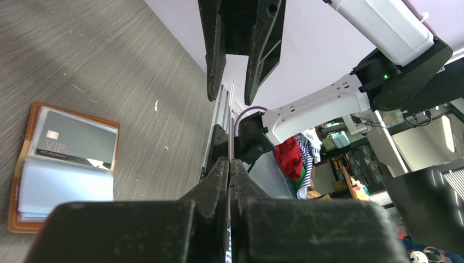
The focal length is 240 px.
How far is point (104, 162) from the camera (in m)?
0.309
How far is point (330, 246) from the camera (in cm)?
3.0
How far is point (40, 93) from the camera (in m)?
0.293
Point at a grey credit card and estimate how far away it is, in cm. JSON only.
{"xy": [76, 142], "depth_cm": 28.7}
